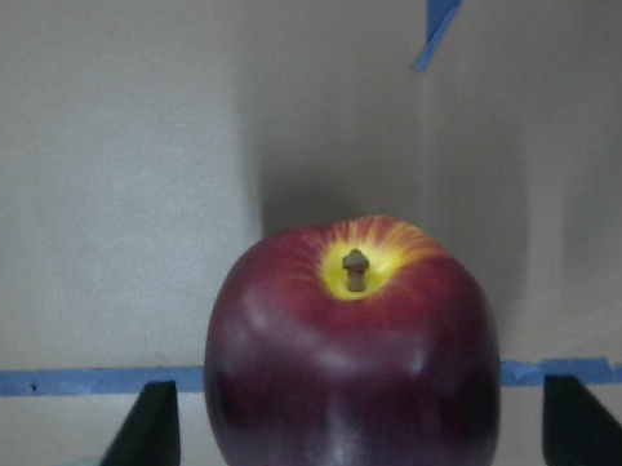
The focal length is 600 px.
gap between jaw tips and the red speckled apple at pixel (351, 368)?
3.3 cm
